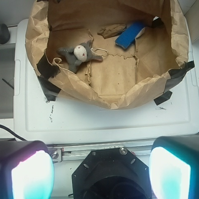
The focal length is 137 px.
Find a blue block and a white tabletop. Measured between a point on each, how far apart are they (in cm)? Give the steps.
Blue block: at (130, 34), depth ≈ 28.3 cm
White tabletop: at (106, 120), depth ≈ 28.8 cm
Gap across the image ≈ 18.9 cm
Depth gap = 28.8 − 28.3 = 0.5 cm
Straight-line distance = √(gap across the image² + depth gap²) = √(18.9² + 0.5²) = 18.9 cm
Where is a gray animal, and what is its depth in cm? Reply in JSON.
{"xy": [78, 55], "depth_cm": 25.9}
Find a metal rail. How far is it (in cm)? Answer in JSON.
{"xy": [89, 149], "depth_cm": 28.0}
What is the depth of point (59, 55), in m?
0.295
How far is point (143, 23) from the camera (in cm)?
28.5
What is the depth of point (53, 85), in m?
0.207
